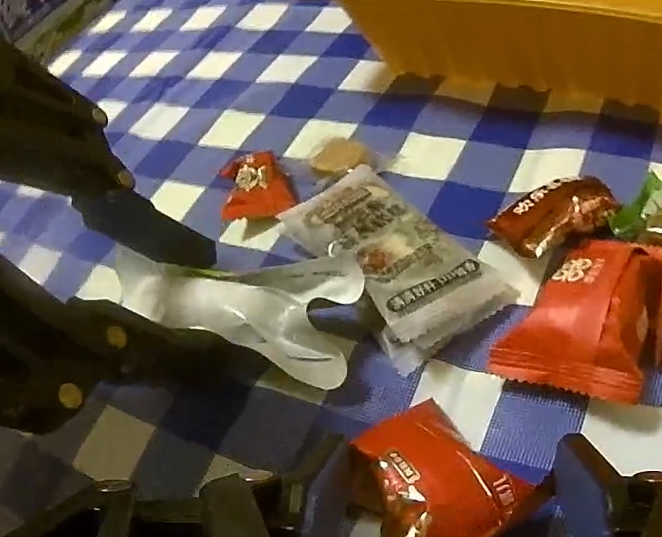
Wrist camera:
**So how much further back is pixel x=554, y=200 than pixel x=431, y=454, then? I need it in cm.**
6.9 cm

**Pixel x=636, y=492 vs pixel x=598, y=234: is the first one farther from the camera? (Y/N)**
N

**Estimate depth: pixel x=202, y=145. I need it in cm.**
33.3 cm

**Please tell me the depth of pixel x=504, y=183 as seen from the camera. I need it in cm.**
26.0 cm

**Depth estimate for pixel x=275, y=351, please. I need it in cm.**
21.6 cm

